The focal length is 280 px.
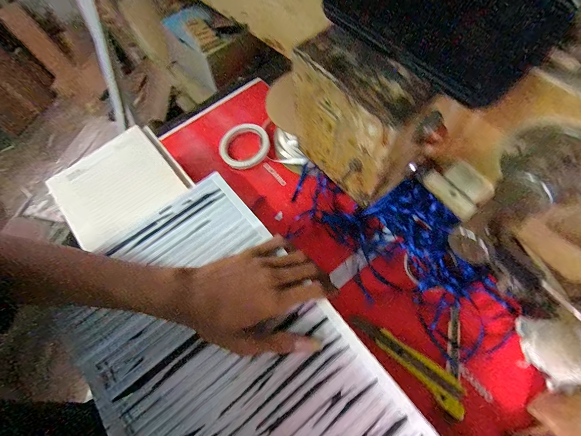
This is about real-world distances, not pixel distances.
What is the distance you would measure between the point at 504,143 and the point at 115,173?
553mm

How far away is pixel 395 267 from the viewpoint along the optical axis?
458 millimetres

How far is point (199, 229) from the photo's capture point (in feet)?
1.106

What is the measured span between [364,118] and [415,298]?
32.4 centimetres

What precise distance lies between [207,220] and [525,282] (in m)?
0.439

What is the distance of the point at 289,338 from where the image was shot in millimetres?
277

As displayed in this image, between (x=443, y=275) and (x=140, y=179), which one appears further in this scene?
(x=140, y=179)

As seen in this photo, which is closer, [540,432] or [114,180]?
[540,432]

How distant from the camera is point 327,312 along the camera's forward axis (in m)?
0.284

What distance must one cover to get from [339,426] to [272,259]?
163 mm

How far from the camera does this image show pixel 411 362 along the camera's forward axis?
401 mm

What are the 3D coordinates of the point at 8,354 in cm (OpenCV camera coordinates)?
(-26.3, 12.7, 26.8)

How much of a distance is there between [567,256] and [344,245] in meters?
0.282

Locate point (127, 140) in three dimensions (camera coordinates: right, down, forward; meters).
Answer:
(-0.262, -0.125, 0.470)

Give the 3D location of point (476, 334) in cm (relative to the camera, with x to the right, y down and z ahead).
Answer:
(27.5, 17.2, 40.7)

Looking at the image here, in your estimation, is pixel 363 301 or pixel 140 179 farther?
pixel 140 179

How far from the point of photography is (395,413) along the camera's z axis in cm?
24.5

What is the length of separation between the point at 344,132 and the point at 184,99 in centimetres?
96.7

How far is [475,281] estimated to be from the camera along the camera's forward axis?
423 mm

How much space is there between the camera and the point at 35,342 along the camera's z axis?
0.916 ft

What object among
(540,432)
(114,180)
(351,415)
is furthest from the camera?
(114,180)

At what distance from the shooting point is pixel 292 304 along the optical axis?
0.283 meters

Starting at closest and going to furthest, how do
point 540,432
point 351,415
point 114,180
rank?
point 351,415
point 540,432
point 114,180
